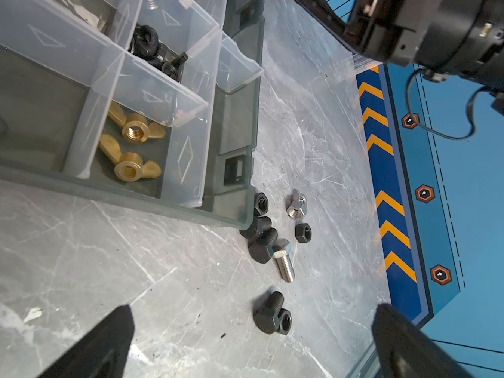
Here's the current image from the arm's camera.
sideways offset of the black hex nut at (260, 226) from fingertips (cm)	right: 0.8
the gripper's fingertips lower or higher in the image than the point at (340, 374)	higher
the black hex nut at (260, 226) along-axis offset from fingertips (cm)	16.1
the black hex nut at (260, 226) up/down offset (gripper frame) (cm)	down: 8.1
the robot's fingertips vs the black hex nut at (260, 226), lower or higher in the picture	lower
